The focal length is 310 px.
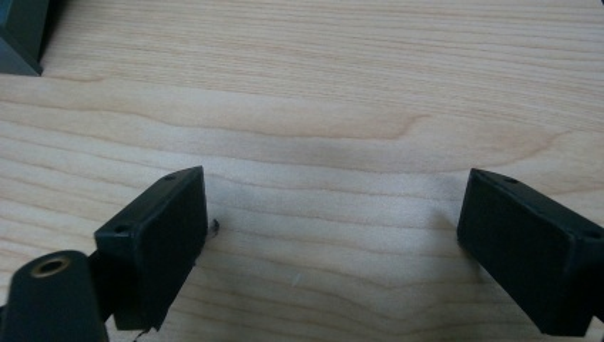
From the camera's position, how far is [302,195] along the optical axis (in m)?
0.108

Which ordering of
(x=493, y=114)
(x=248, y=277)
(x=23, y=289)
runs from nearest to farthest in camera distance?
(x=23, y=289), (x=248, y=277), (x=493, y=114)

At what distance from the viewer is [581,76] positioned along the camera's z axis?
0.433 ft

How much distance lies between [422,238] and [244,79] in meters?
0.094

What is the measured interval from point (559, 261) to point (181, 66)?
0.143 m

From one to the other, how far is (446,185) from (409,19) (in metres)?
0.089

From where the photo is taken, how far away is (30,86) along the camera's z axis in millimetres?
131

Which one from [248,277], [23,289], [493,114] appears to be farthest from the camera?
[493,114]

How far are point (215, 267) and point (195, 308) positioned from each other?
13 millimetres

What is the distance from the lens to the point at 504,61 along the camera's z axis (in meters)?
0.136

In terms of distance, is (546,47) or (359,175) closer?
(359,175)

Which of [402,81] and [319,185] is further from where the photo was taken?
[402,81]

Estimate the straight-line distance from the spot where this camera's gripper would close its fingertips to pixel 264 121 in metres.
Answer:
0.036

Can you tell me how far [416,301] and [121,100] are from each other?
0.133m

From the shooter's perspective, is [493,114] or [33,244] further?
[493,114]

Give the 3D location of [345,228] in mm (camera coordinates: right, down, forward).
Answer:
(14, 19, 102)

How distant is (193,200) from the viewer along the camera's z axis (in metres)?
0.081

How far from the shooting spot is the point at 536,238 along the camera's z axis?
64mm

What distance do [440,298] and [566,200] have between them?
0.059 metres

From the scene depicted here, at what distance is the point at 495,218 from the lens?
7.5 centimetres

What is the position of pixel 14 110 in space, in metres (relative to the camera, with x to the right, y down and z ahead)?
(-0.116, -0.024, 0.125)

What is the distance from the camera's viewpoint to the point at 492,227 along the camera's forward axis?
0.249ft

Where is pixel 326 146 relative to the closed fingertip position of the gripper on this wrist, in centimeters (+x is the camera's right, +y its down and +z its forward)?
(0.1, -1.6, 0.4)

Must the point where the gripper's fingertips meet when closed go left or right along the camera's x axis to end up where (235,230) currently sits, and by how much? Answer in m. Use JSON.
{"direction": "left", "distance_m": 0.031}

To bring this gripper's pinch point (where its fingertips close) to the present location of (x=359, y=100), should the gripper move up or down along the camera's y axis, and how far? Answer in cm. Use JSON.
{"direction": "up", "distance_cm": 3.5}

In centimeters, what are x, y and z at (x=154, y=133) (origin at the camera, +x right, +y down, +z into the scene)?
(-5.7, -1.5, 12.0)

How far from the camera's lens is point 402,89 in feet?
0.425
